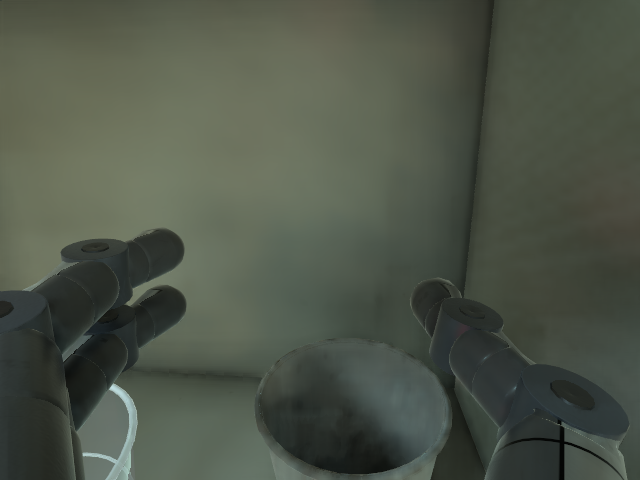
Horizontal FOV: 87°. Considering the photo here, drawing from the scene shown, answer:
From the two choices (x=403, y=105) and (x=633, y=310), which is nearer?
(x=633, y=310)

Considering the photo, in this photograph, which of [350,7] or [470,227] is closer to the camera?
[350,7]

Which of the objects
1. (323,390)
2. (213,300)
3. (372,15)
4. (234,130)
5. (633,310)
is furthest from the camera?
(213,300)

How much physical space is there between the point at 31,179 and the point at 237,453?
0.796ft

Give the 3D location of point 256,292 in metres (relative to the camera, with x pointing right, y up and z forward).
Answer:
(-0.048, -0.040, 0.253)

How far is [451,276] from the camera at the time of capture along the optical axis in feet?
0.764

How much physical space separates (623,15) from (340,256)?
17.7 centimetres

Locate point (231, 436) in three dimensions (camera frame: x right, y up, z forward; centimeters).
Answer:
(-5.8, -12.8, 21.9)

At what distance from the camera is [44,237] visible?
26.0 centimetres

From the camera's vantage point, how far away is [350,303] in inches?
9.74

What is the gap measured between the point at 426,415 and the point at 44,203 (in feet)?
0.961

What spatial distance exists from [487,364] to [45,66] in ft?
0.992

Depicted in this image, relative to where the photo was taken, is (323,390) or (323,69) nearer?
(323,390)

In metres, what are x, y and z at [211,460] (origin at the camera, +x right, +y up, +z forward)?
(-0.065, -0.133, 0.203)

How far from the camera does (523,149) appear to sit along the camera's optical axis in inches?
5.95

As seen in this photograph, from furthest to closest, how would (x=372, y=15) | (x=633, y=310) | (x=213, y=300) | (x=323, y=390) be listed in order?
1. (x=213, y=300)
2. (x=372, y=15)
3. (x=323, y=390)
4. (x=633, y=310)

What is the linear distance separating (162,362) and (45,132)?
0.194 meters

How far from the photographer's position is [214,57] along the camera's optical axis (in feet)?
0.690

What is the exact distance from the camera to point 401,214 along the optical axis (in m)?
0.225

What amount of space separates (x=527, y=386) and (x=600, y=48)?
104 mm

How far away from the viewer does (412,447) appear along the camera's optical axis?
0.155 m

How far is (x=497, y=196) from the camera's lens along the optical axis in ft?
0.587

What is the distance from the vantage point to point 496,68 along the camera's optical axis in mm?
181
